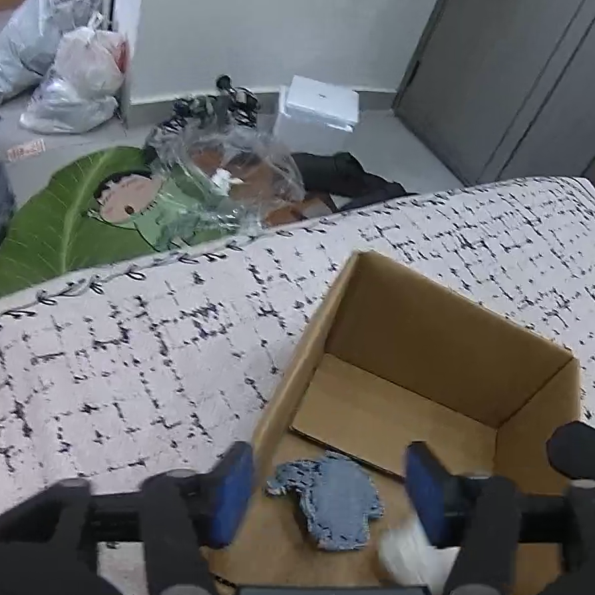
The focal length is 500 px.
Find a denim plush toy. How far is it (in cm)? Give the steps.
Location: (333, 503)
Opposite edges: (295, 460), (369, 538)
Span in pixels = sqrt((369 - 295)^2 + (538 - 460)^2) = 108 px
Real span ≈ 6.0 cm
Depth = focal length * real span / span in pixels = 500 * 6.0 / 108 = 27.8 cm
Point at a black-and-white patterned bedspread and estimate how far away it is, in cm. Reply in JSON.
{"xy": [70, 370], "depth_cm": 27.2}
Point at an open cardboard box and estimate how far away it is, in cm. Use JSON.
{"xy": [442, 357], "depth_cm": 31.2}
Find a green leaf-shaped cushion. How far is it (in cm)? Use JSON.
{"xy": [78, 219], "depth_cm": 91.5}
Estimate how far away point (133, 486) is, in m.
0.251
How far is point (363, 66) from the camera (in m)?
1.385
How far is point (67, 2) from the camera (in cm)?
93.6
